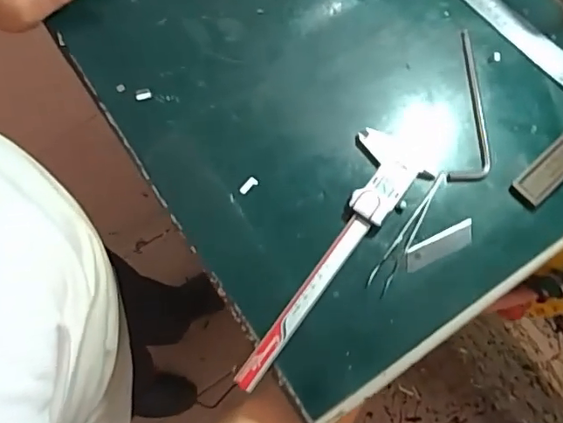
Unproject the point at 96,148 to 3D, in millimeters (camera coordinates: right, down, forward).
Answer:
(-480, -164, 1390)

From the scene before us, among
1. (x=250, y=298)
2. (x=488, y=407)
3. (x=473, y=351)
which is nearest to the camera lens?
(x=250, y=298)

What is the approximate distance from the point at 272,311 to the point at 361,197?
11.5 cm

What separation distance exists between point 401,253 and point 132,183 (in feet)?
3.540

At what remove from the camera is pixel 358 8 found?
1.620 ft

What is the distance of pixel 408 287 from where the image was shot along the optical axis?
419 mm

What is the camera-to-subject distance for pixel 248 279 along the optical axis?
0.423 m

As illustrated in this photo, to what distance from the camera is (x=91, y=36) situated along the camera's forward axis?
0.487m

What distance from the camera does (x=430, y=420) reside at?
125.2cm

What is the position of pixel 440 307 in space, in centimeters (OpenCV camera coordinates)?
(12.6, 7.6, 41.6)

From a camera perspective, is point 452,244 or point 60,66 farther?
point 60,66

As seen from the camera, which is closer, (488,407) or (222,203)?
(222,203)

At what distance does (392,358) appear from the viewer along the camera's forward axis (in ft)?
1.327

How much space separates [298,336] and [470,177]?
195 mm

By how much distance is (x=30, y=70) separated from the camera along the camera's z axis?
1.329 metres

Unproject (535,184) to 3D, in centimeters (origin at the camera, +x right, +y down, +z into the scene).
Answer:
(21.2, -2.2, 43.7)

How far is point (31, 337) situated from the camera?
298 millimetres

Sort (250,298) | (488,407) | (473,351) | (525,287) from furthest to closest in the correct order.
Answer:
(488,407) → (473,351) → (525,287) → (250,298)

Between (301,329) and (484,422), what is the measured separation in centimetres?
105.1

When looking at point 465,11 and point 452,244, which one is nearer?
point 452,244

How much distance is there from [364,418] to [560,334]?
2.080 feet

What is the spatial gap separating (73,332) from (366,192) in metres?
0.239

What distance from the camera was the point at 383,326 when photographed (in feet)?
1.349
